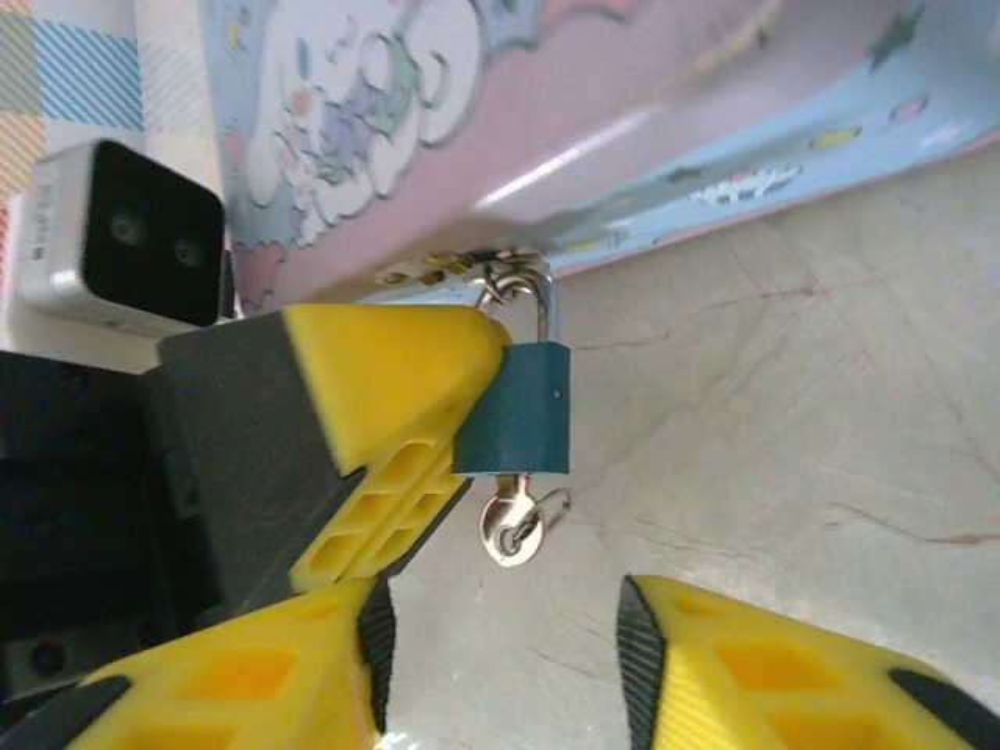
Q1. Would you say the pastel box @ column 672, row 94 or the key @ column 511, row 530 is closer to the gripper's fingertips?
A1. The key

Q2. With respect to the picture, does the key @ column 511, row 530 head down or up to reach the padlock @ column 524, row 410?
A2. Up

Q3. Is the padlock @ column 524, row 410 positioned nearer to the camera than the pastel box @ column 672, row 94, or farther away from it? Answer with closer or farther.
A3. Farther

